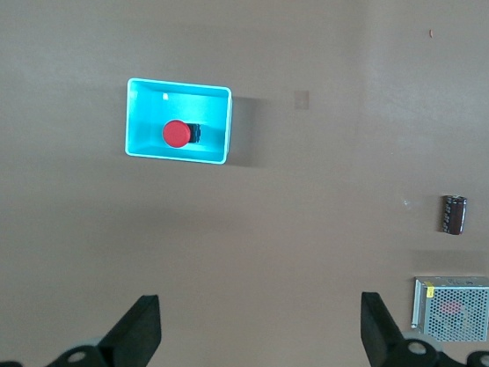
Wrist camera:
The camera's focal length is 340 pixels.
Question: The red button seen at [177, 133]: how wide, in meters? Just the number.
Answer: 0.038

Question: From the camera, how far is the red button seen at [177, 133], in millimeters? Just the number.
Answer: 477

